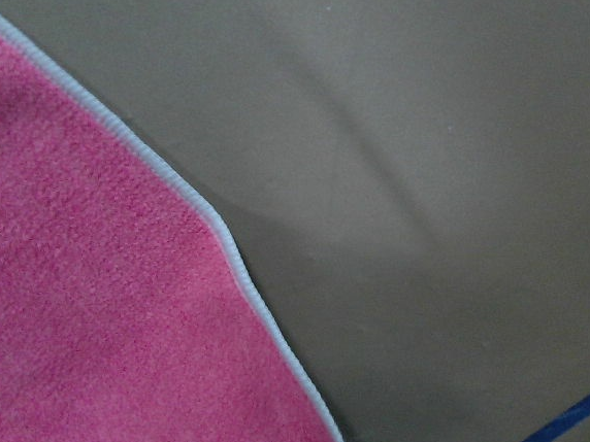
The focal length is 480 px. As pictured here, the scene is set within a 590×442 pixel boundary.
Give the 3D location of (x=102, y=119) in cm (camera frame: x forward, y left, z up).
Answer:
(19.0, 7.6, 4.0)

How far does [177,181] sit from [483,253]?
136mm

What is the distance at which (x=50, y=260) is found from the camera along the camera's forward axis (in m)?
0.200

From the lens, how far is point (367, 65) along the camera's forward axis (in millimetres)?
192

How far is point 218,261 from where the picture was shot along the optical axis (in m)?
0.204

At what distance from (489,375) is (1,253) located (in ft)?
0.730

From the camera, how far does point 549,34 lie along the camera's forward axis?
0.629 feet

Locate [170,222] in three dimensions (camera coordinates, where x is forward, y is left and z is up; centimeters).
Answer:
(20.0, 5.2, 0.0)

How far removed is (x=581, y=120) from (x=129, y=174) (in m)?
0.189

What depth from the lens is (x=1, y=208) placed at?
0.195m

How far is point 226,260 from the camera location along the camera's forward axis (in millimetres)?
203

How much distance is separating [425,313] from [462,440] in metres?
0.069

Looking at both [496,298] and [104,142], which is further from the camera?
[496,298]

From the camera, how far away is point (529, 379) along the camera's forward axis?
22.4 cm

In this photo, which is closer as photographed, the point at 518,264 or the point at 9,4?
the point at 9,4

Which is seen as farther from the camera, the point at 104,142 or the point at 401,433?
the point at 401,433

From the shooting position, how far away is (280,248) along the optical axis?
20.6 centimetres

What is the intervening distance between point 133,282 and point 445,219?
0.448 feet

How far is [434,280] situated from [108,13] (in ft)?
0.568

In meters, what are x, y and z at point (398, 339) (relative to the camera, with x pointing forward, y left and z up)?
(0.217, -0.047, -0.054)

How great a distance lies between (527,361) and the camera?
222 millimetres
